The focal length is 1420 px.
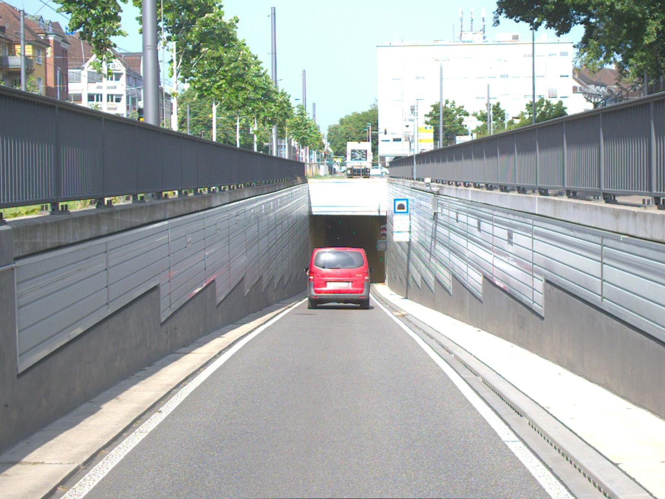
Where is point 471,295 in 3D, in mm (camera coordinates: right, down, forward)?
(3049, 1005, 31168)

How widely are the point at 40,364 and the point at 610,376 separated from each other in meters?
6.17

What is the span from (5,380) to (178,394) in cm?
445

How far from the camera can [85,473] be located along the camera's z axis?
29.7 feet

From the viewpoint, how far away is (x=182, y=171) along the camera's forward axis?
21.2 m

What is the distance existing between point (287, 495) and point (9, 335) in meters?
2.34

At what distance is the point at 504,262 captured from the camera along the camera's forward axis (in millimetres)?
24193

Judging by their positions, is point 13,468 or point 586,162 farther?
point 586,162

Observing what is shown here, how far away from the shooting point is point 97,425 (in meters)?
11.3

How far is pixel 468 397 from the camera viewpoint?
14.2 meters

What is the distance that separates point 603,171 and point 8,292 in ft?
26.8

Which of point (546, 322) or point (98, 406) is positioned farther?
point (546, 322)

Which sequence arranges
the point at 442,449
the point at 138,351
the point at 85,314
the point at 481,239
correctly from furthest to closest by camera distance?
the point at 481,239 > the point at 138,351 > the point at 85,314 > the point at 442,449

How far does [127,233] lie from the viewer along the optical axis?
48.9ft

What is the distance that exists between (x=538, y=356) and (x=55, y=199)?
9.05m

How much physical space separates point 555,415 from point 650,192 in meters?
2.38

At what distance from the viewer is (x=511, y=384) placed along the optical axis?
15423mm

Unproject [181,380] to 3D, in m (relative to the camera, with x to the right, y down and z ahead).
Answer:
(-1.63, 1.40, 15.42)

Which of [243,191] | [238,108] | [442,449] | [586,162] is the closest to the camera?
[442,449]

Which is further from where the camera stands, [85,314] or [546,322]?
[546,322]

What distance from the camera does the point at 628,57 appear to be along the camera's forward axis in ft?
133

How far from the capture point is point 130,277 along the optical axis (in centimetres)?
1489

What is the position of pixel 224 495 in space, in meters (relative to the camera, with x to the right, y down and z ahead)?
(-0.64, 1.44, 8.43)
